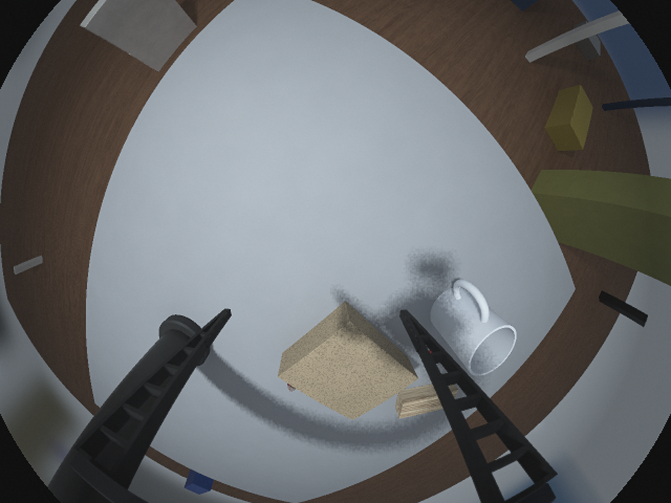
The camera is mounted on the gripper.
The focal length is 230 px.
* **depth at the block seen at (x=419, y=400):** 12.6 inches
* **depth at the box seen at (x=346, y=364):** 10.2 inches
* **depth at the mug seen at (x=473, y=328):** 8.5 inches
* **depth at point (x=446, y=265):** 11.5 inches
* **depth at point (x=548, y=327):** 13.9 inches
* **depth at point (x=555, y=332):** 53.8 inches
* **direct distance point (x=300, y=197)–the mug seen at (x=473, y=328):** 9.7 inches
